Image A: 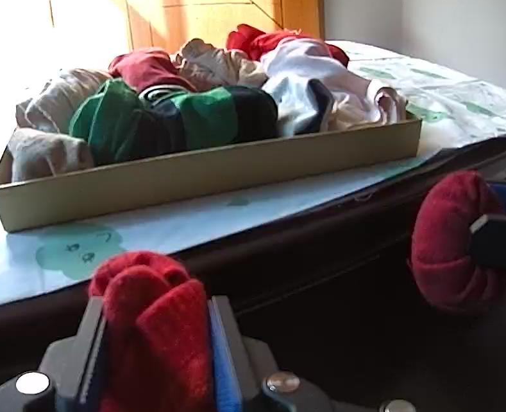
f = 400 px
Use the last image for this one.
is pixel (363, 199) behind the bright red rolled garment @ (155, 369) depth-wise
Yep.
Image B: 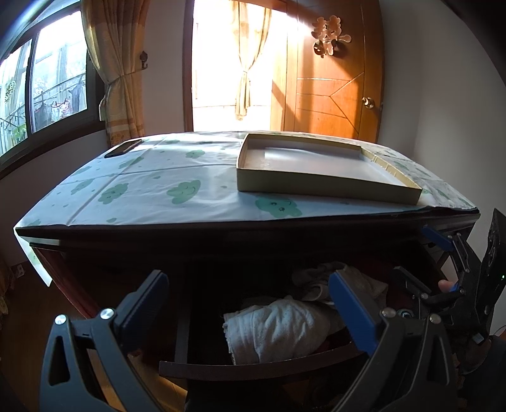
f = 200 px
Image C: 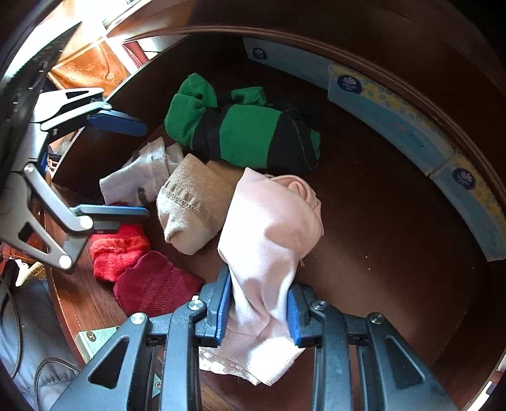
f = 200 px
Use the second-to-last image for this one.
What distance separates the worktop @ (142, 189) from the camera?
Roughly 24.8 cm.
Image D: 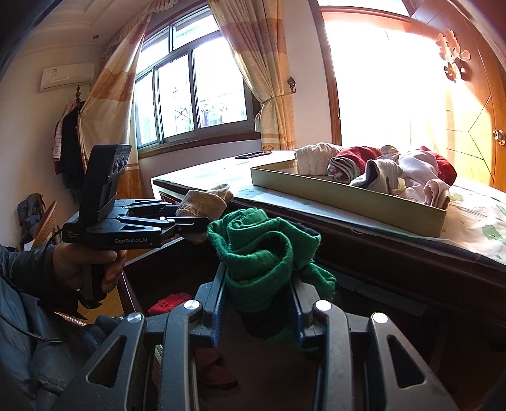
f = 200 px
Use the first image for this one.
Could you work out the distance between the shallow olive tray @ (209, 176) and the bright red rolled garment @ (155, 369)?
15.3 cm
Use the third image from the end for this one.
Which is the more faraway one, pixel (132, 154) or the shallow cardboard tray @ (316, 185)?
Pixel (132, 154) is deeper.
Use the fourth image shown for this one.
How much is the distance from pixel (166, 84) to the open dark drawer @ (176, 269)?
Close to 216.1 cm.
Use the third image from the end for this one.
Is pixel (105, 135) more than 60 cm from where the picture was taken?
Yep.
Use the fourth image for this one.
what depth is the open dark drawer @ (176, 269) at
35.1 cm, roughly.
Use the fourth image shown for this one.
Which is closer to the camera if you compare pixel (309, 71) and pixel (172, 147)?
Pixel (309, 71) is the nearer one.
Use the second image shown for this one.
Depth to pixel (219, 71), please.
Depth: 215.3 cm.
